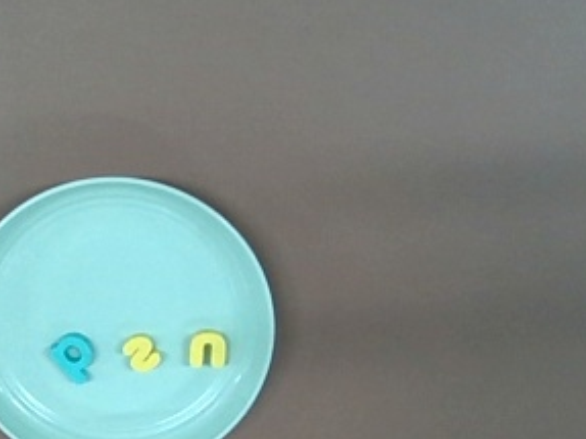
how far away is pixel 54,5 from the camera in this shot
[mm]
~457 mm
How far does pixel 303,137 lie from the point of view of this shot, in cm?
~49.8 cm
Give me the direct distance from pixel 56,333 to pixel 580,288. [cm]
~34.4 cm
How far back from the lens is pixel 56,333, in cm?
~49.2 cm
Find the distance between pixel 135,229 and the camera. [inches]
~19.2 in
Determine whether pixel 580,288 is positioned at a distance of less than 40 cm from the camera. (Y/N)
N
